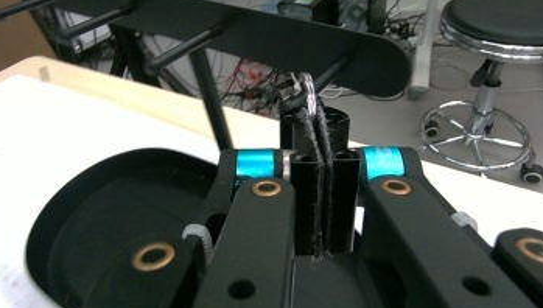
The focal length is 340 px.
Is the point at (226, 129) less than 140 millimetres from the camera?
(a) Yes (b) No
b
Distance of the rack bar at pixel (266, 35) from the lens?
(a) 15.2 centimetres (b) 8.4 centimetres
a
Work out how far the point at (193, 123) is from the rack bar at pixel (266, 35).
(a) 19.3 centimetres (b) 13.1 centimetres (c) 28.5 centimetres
c
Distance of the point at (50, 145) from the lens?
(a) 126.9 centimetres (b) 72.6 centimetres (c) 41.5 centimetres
c
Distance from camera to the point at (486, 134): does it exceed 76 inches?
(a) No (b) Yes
a
